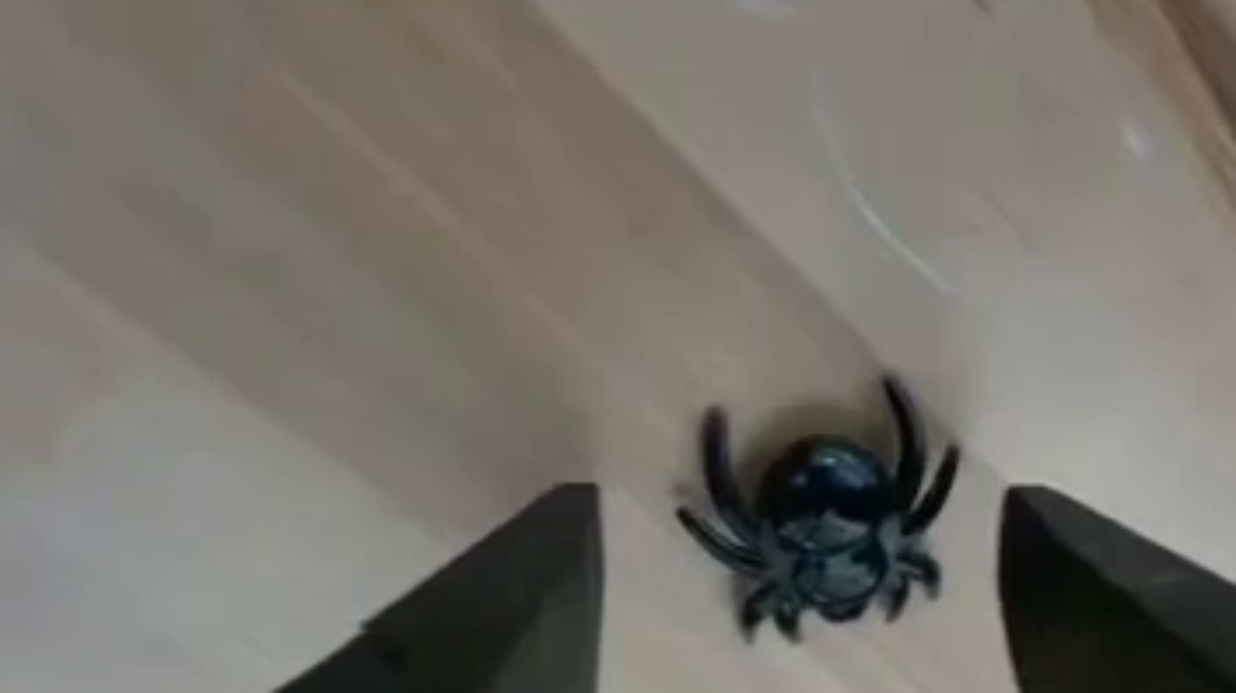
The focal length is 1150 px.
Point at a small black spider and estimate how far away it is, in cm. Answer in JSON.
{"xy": [824, 554], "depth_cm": 11.8}
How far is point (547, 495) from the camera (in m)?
0.102
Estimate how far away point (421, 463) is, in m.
0.110
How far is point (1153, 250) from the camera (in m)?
0.107
